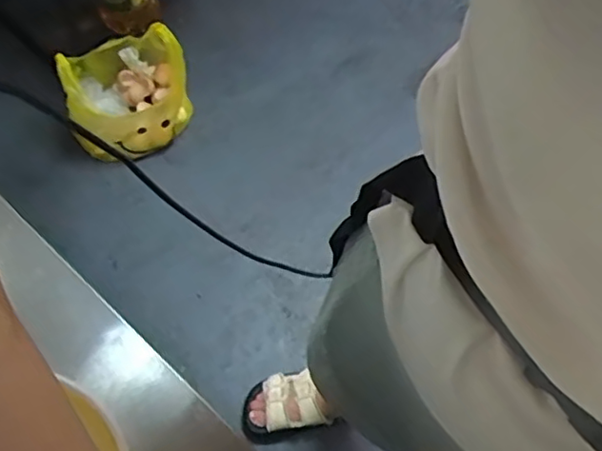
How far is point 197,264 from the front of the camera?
4.031 feet

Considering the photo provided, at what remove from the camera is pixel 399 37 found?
1.43 meters

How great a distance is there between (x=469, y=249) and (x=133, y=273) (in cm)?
109.2

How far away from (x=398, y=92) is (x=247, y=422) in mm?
783

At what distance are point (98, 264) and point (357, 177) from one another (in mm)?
589

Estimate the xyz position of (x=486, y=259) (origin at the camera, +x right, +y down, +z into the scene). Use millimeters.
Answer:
(79, 14, 266)

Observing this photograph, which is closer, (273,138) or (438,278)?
(438,278)

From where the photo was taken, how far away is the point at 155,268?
4.144 ft

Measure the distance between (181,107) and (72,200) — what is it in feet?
0.96

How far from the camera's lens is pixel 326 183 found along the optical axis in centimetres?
136.3

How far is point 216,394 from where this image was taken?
122.5 cm

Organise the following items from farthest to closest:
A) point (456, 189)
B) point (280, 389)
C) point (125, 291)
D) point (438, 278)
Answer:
1. point (125, 291)
2. point (280, 389)
3. point (438, 278)
4. point (456, 189)

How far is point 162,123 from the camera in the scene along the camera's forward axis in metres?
1.22

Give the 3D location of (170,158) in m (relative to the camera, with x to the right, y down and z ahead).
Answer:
(-0.270, -0.138, 1.288)

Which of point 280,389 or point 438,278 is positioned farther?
point 280,389

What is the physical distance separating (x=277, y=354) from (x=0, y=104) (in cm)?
68.8

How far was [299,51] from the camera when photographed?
1257 mm

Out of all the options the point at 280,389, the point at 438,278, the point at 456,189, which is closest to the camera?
the point at 456,189

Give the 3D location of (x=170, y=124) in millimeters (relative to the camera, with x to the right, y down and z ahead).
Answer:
(-257, -199, 1226)

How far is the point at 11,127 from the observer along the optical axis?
115.4 centimetres

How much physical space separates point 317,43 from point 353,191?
32.9cm

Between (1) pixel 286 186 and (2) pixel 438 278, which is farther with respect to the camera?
(1) pixel 286 186

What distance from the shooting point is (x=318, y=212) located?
135.3 cm
